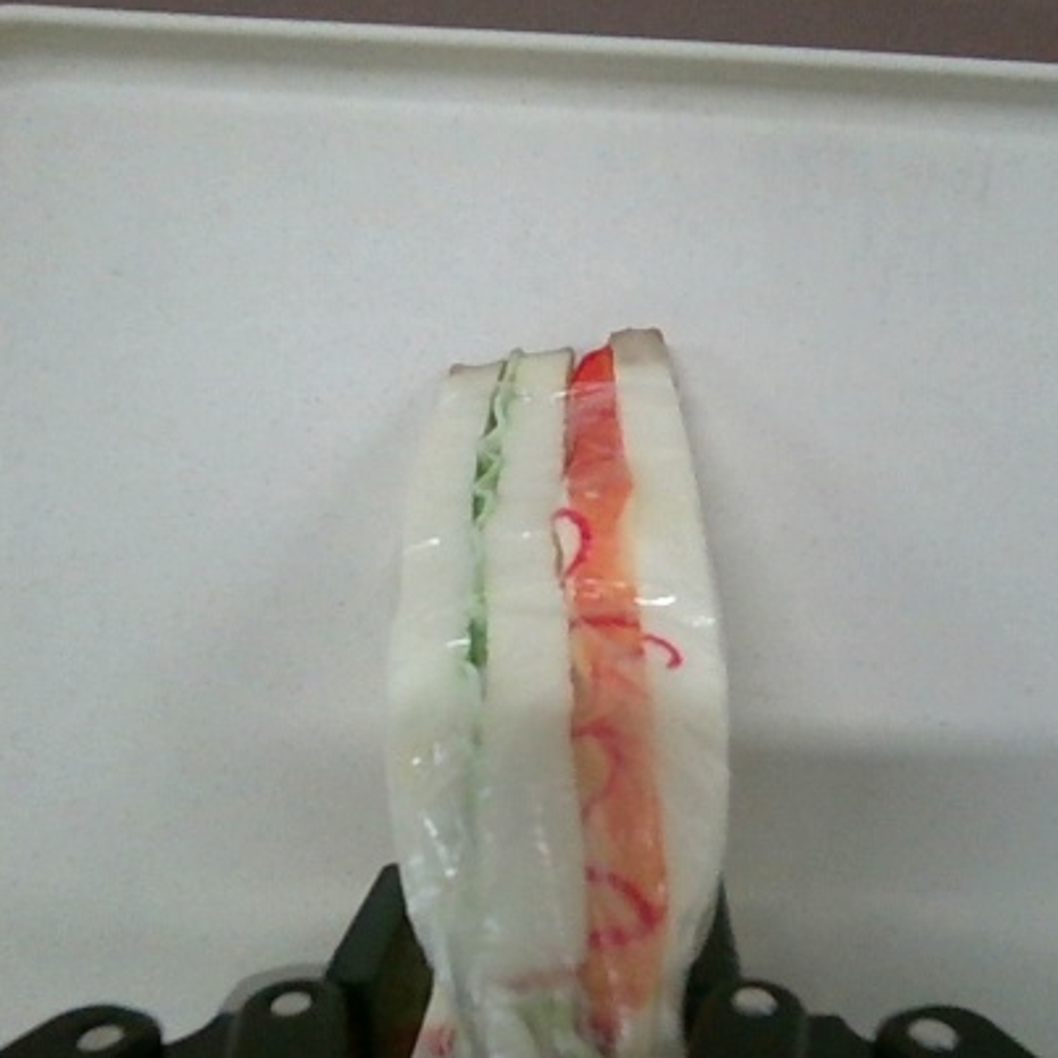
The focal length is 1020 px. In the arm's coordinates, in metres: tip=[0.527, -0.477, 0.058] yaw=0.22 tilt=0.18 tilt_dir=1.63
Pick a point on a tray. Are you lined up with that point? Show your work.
Tray: at (1001, 617)
Spot straight below the gripper: (555, 916)
Offset right in the image ≈ 0.095 m
Offset up in the image ≈ 0.045 m
Image right, in the arm's axes = (cos(yaw), sin(yaw)) = (cos(0.22), sin(0.22)) = (0.976, 0.218)
Image up, in the arm's axes = (-sin(yaw), cos(yaw)) = (-0.218, 0.976)
Move = offset right * image right + offset up * image up = 0.095 * (0.976, 0.218) + 0.045 * (-0.218, 0.976) = (0.083, 0.065) m
Target = tip + move = (0.527, -0.477) + (0.083, 0.065) = (0.610, -0.412) m
Length of the move = sqrt(0.083^2 + 0.065^2) = 0.105 m
Lined up (within 0.02 m)? 0.105 >= 0.02, so no
